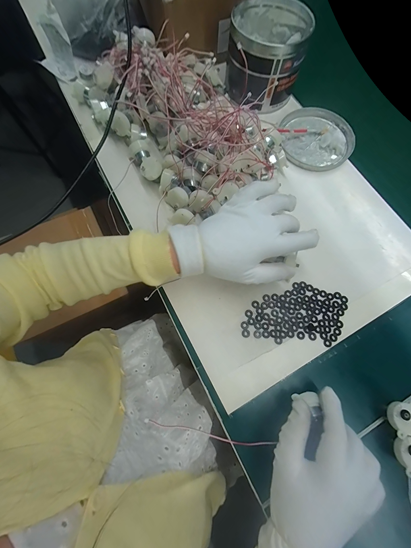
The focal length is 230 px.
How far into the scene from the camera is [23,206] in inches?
50.37

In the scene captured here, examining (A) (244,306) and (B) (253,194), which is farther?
(A) (244,306)

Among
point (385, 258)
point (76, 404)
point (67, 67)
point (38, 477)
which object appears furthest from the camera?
point (67, 67)

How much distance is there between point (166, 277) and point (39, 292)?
0.454ft

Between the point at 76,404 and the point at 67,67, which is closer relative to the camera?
the point at 76,404

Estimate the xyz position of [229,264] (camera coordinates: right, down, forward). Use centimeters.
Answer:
(2.8, -1.0, 26.0)

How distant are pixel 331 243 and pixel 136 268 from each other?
286 mm

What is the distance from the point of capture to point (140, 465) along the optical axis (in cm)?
20.7

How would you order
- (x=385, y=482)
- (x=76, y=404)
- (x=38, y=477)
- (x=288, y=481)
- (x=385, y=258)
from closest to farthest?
(x=38, y=477), (x=76, y=404), (x=288, y=481), (x=385, y=482), (x=385, y=258)

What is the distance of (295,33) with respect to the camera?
1.296 ft

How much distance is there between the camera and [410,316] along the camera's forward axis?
1.043 feet

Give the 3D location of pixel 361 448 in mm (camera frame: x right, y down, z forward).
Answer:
(155, 173, 229)

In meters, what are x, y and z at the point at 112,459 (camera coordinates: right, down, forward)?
(-0.076, 0.152, 0.191)

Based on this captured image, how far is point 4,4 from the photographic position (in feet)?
2.35

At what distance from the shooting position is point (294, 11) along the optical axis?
0.36 meters

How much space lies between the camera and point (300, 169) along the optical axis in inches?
15.23

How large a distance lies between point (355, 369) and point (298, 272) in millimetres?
145

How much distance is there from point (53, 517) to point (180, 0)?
2.015 feet

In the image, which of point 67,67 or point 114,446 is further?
point 67,67

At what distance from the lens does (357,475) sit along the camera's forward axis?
0.21m

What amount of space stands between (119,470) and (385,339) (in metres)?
0.34

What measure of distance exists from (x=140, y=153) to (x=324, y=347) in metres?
0.39

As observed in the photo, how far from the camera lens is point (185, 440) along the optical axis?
25.9cm
